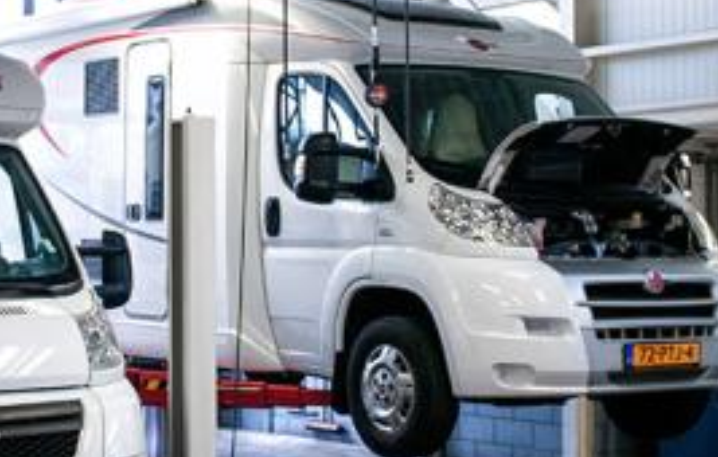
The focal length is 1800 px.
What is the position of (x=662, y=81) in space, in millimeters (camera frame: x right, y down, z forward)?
(2091, -1013, 12559)

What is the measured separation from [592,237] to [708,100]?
12.0 ft

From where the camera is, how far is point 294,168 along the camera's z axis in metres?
9.09

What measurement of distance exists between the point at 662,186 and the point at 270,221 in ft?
6.48

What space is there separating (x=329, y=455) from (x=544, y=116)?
17.8 feet

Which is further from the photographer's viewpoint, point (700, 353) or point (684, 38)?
point (684, 38)

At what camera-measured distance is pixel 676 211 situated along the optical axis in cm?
900

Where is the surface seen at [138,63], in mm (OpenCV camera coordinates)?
(-1210, -908, 9817)

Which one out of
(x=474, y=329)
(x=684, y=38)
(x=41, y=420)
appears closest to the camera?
(x=41, y=420)

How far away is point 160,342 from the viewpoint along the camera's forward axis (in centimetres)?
986

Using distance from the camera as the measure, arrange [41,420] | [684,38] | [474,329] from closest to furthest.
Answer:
1. [41,420]
2. [474,329]
3. [684,38]

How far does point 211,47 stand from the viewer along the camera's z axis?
9375 millimetres

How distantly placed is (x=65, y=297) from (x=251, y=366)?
2.47 metres

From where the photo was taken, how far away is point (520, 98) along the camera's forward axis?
371 inches

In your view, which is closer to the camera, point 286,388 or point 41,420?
point 41,420

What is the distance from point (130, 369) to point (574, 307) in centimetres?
258

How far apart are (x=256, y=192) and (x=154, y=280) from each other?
3.14 ft

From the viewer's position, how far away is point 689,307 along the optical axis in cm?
863

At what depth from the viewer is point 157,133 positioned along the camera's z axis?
9.75 m

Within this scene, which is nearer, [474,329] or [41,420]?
[41,420]

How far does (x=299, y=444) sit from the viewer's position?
589 inches

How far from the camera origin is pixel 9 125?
7461 mm

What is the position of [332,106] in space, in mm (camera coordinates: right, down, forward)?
(-134, -608, 8938)
